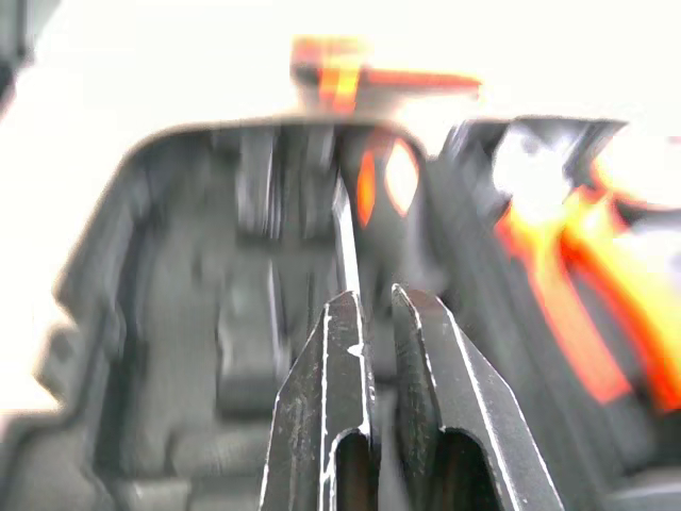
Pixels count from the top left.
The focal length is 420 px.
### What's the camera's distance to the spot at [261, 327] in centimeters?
around 14 cm

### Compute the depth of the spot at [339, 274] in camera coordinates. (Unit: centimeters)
around 16 cm

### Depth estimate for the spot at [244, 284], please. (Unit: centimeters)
around 15 cm

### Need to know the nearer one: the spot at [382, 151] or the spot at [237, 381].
the spot at [237, 381]

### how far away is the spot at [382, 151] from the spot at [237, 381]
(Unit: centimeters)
around 12 cm

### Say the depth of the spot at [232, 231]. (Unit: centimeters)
around 18 cm

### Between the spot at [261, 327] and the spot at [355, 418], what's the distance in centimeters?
around 9 cm

